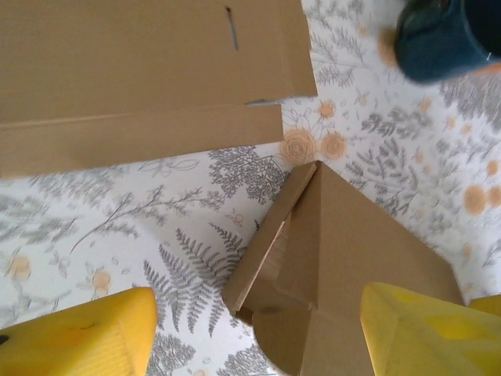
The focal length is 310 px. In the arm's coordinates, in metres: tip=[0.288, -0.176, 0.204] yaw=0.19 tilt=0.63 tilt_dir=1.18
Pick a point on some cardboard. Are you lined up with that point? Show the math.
Cardboard: at (324, 242)
Going straight down, the gripper lands at: (179, 241)
Error right in the image ≈ 0.085 m
Error up in the image ≈ 0.003 m
Image right, in the arm's axes = (cos(yaw), sin(yaw)) = (cos(0.19), sin(0.19)) = (0.982, 0.189)
Image up, in the arm's axes = (-sin(yaw), cos(yaw)) = (-0.189, 0.982)
Move = error right × image right + error up × image up = 0.085 × (0.982, 0.189) + 0.003 × (-0.189, 0.982) = (0.083, 0.019) m
Goal = tip + move = (0.288, -0.176) + (0.083, 0.019) = (0.371, -0.157) m
Distance to move = √(0.083² + 0.019²) = 0.085 m
Lined up (within 0.02 m)? 0.085 ≥ 0.02, so no
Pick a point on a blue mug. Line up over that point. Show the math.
Blue mug: at (448, 39)
Going straight down, the gripper lands at: (179, 241)
Error right in the image ≈ 0.241 m
Error up in the image ≈ 0.185 m
Image right, in the arm's axes = (cos(yaw), sin(yaw)) = (cos(0.19), sin(0.19)) = (0.982, 0.189)
Image up, in the arm's axes = (-sin(yaw), cos(yaw)) = (-0.189, 0.982)
Move = error right × image right + error up × image up = 0.241 × (0.982, 0.189) + 0.185 × (-0.189, 0.982) = (0.202, 0.227) m
Goal = tip + move = (0.288, -0.176) + (0.202, 0.227) = (0.490, 0.051) m
Distance to move = √(0.202² + 0.227²) = 0.304 m
Lined up before moving (within 0.02 m)? 0.304 ≥ 0.02, so no
